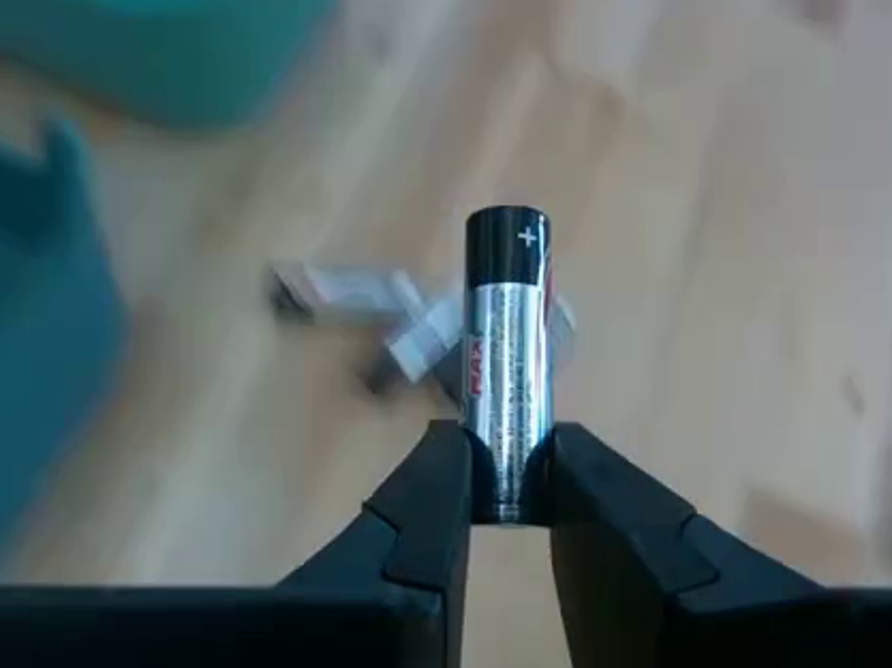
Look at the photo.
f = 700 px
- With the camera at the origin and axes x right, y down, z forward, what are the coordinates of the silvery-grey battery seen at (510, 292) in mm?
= [9, -7, 98]
